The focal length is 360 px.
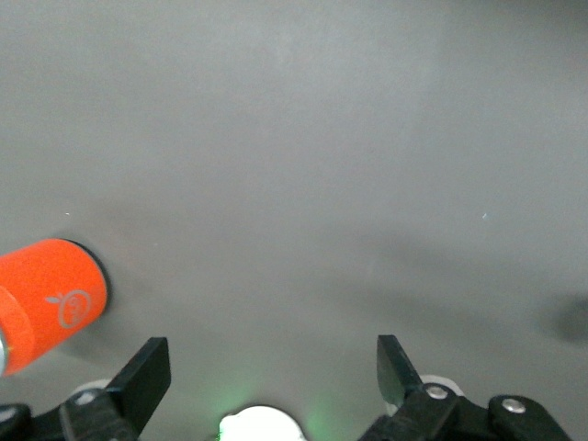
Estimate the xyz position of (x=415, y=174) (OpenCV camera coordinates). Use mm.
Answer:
(175, -74, 523)

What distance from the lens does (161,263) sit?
65.3 centimetres

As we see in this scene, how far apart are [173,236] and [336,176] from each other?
0.310m

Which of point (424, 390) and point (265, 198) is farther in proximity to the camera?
point (265, 198)

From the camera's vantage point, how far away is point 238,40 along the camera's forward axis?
1.734 feet

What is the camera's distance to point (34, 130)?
640 millimetres

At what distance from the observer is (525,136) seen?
18.95 inches

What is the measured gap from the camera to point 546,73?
459 mm

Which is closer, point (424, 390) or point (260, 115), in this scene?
point (424, 390)

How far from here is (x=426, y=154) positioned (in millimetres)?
513

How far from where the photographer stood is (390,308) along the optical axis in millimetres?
581

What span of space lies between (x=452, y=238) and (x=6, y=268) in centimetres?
69.1

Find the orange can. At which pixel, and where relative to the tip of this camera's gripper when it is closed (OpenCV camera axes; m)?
(46, 299), offset (-0.393, 0.058, 0.404)

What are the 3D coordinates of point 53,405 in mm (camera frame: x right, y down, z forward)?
(-559, 417, 812)

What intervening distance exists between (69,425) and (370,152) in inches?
19.42

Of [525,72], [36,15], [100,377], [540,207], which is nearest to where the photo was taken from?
[525,72]

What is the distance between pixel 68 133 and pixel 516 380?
86.7 cm

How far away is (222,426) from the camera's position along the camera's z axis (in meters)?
0.699
